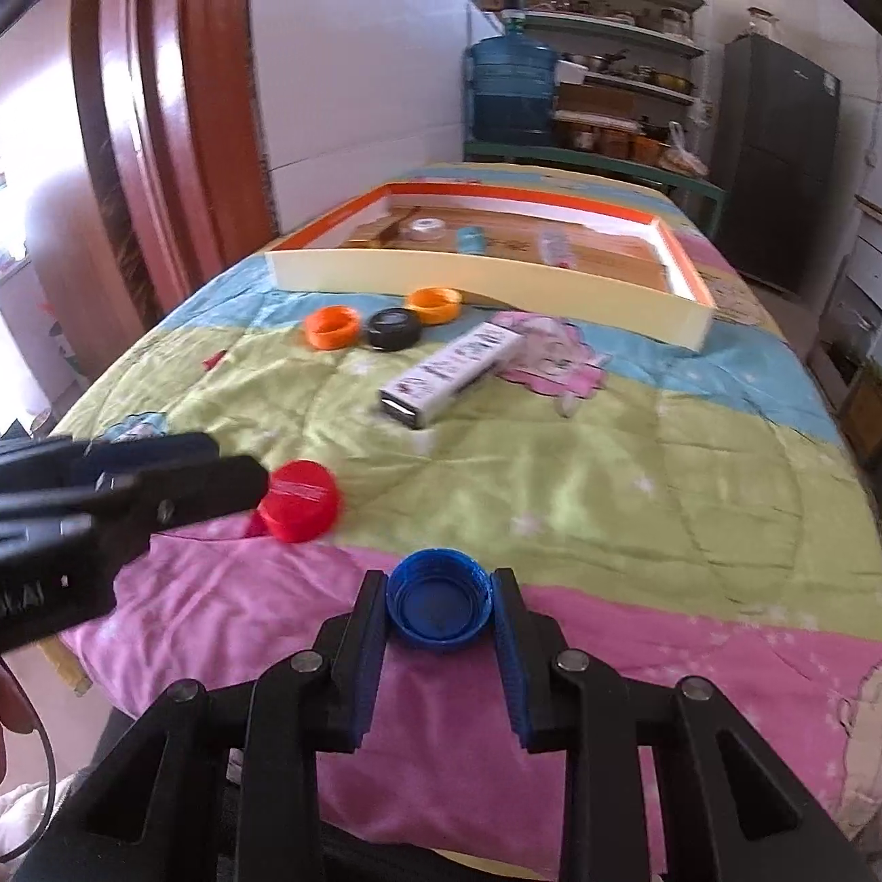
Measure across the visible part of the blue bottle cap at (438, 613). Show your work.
True size ≈ 3.0 cm
Edges: (437, 549), (440, 652)
Apparent size = √((440 − 437)² + (652 − 549)²) = 103 px
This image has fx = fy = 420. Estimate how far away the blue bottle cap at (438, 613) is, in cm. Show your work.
Distance = focal length × true size ÷ apparent size = 420 × 3.0 ÷ 103 = 12.2 cm
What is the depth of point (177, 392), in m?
0.200
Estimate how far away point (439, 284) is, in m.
0.237
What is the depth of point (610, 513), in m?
0.145
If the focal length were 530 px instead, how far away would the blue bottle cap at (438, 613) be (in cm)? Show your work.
Distance = focal length × true size ÷ apparent size = 530 × 3.0 ÷ 103 = 15.4 cm
